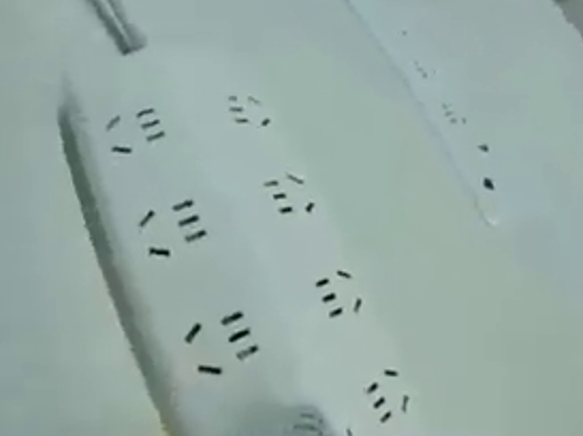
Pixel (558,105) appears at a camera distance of 42.2 cm.
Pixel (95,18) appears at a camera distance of 23.6 cm.
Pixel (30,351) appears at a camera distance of 15.0 cm.
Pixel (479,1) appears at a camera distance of 45.7 cm.
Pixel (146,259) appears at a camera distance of 15.3 cm.
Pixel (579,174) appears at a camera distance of 37.3 cm.
